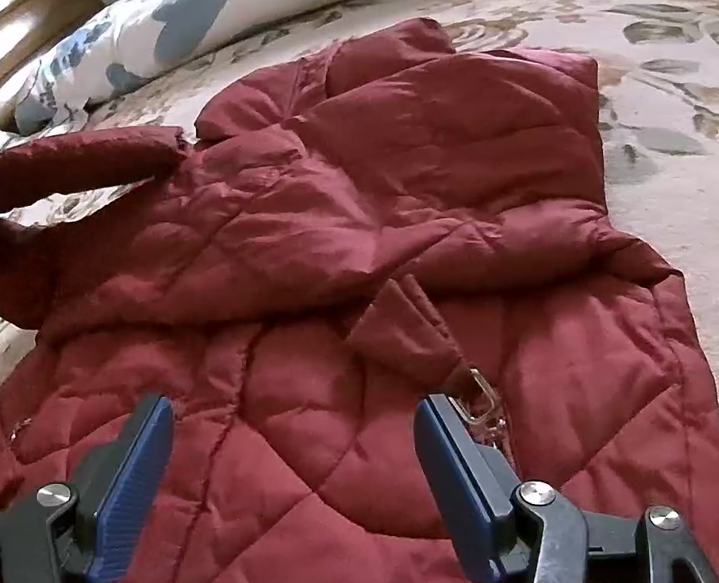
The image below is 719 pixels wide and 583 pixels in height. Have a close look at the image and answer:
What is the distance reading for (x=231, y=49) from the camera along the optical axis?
0.740 m

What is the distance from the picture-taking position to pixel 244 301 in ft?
0.802

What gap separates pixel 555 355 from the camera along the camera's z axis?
176 millimetres

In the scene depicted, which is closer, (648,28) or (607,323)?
(607,323)

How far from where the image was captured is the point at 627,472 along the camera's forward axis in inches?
5.11

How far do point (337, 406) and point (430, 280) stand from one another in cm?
6.9

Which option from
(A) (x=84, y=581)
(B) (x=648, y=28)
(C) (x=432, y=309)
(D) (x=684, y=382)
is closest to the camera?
(A) (x=84, y=581)

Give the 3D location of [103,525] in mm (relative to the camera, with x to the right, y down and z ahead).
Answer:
(-42, 41, 66)

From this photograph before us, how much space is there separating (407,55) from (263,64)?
355mm

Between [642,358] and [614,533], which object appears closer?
[614,533]

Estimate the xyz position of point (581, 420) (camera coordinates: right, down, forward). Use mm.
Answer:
(80, 45, 152)

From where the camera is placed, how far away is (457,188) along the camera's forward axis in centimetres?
24.0

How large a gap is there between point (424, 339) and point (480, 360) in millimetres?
26

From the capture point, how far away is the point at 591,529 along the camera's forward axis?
7.5 cm

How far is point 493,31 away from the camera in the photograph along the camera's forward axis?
433 millimetres

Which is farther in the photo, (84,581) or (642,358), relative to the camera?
(642,358)

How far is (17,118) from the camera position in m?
0.917

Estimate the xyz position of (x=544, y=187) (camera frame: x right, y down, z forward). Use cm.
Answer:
(9.5, -5.1, 22.4)

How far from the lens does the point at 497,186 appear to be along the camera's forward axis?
0.763ft

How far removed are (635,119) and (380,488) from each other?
0.298 m

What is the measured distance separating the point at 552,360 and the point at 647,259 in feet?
0.218

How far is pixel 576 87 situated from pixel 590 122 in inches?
0.98

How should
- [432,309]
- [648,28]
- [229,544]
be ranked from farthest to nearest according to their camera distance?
[648,28], [432,309], [229,544]
